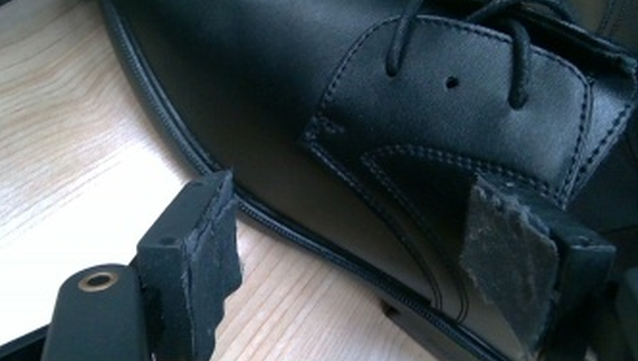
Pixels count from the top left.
Could you estimate how far the spot at [275, 323] is from the camera? Answer in millimeters. Answer: 163
Please compare the spot at [318, 219] and the spot at [562, 72] and say which is nearer to the camera. Answer: spot at [562, 72]
For this image, is the camera closer to the spot at [220, 219] or not, when compared with the spot at [148, 166]? Answer: Yes
